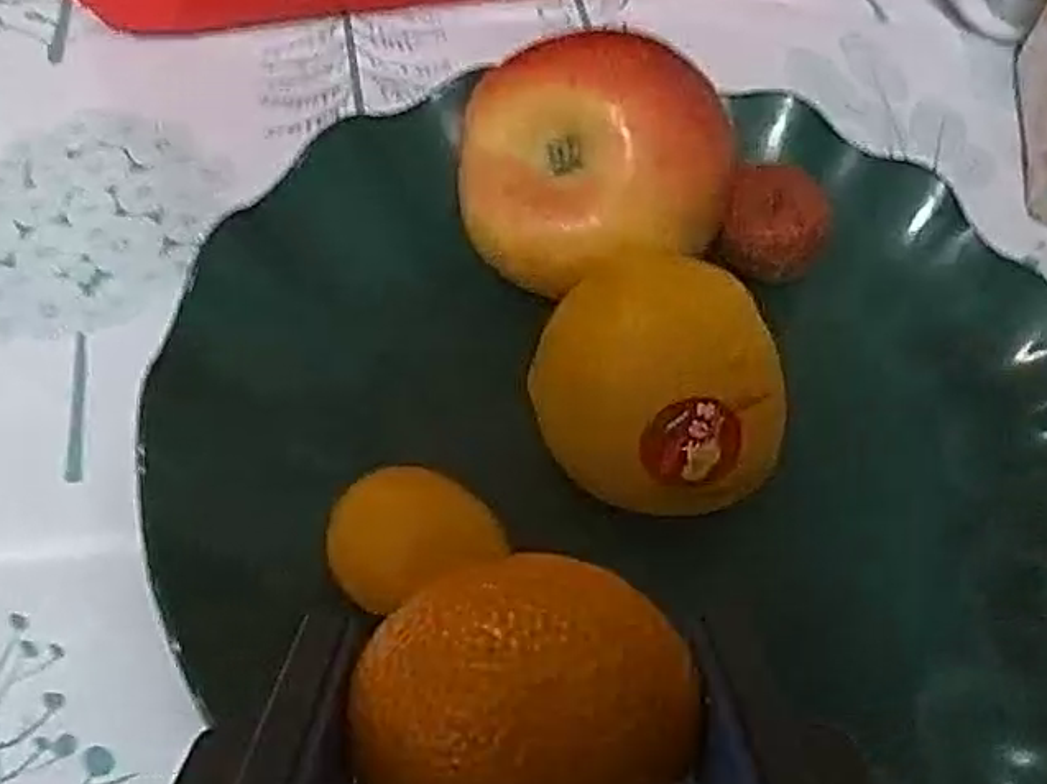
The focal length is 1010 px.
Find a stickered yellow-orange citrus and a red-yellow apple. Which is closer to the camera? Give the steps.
Stickered yellow-orange citrus: pixel (656, 380), depth ≈ 19.2 cm
Red-yellow apple: pixel (594, 158), depth ≈ 22.3 cm
Comparison: 19.2 < 22.3
Answer: stickered yellow-orange citrus
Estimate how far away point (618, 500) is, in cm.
20.9
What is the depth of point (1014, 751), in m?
0.19
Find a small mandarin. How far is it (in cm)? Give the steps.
Location: (413, 536)
Endpoints: (327, 568), (476, 495)
Apparent span = √((476 - 327)² + (568 - 495)²) = 166 px
Actual span ≈ 3.3 cm
Distance from the camera = focal length · actual span / apparent span = 1010 · 3.3 / 166 = 20.1 cm
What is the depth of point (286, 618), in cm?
19.3
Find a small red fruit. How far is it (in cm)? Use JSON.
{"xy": [774, 221], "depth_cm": 25.5}
